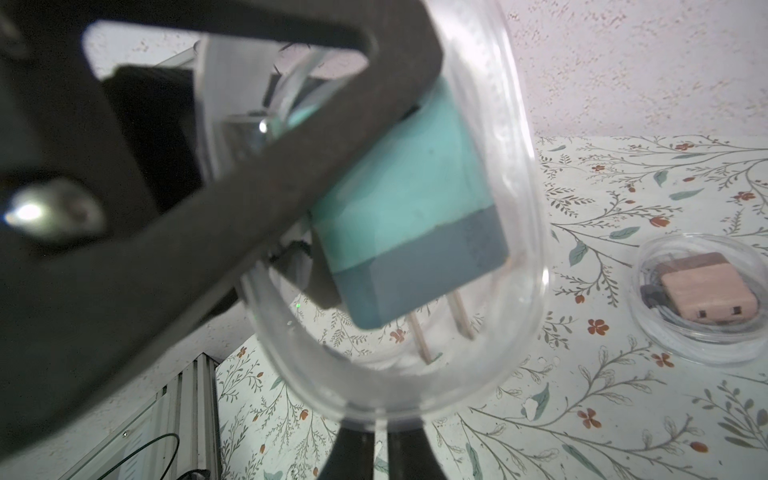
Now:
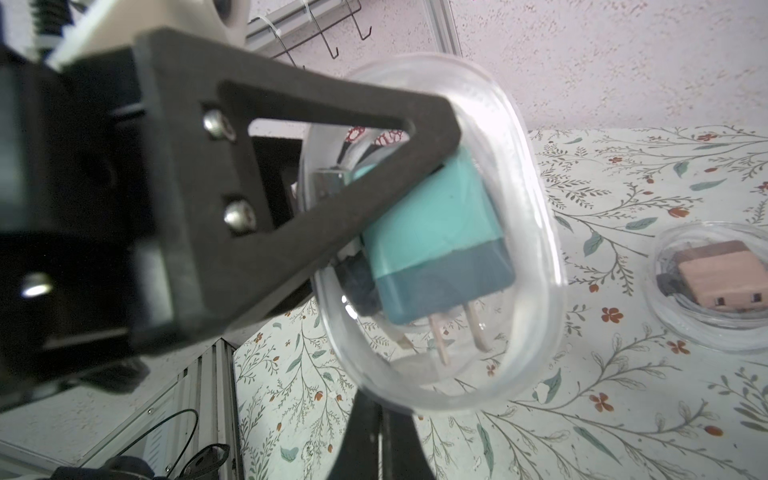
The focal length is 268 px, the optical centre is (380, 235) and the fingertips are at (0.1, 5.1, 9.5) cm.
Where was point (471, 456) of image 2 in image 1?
[460, 478]
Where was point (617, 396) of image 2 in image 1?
[604, 412]
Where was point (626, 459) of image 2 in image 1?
[615, 478]
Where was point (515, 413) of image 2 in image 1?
[503, 430]
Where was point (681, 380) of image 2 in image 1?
[666, 394]
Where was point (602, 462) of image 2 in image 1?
out of view
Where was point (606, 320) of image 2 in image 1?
[592, 332]
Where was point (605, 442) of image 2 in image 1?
[594, 461]
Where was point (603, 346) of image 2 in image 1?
[590, 359]
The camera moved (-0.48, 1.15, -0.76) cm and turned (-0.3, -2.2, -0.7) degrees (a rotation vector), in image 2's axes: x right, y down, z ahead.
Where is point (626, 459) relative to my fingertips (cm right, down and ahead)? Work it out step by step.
In image 1: (615, 478)
Lens distortion: small
Without the rotation = (615, 478) rotated by (0.3, 2.2, 0.7) degrees = (630, 487)
Shift in y = 487 - 459 = 28 px
Pixels from centre = 487 - 235 = 252 px
Depth = (focal length * move down - pixels from centre * move ahead) / shift = (268 * 1.15 - 252 * (-0.76)) / 28 = (308.2 - (-191.52)) / 28 = 499.72 / 28 = 17.8 cm
Right of the camera ≈ 16.4 cm
Down from the camera ≈ 13.8 cm
From the fingertips = (right, down, depth) - fingertips = (16.4, 13.8, 17.8) - (0.1, 5.1, 9.5) = (16.3, 8.7, 8.3) cm
Would closing now pinch that exact spot? no
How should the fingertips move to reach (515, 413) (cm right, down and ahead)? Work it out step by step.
In image 1: (503, 430)
Lens distortion: small
Without the rotation = (503, 430) rotated by (0.3, 2.2, 0.7) degrees = (513, 433)
Shift in y = 433 - 413 = 20 px
Pixels from centre = 433 - 235 = 198 px
Depth = (focal length * move down - pixels from centre * move ahead) / shift = (268 * 1.15 - 198 * (-0.76)) / 20 = (308.2 - (-150.48)) / 20 = 458.68 / 20 = 22.9 cm
Right of the camera ≈ 11.5 cm
Down from the camera ≈ 14.2 cm
From the fingertips = (right, down, depth) - fingertips = (11.5, 14.2, 22.9) - (0.1, 5.1, 9.5) = (11.4, 9.1, 13.4) cm
Would closing now pinch that exact spot? no
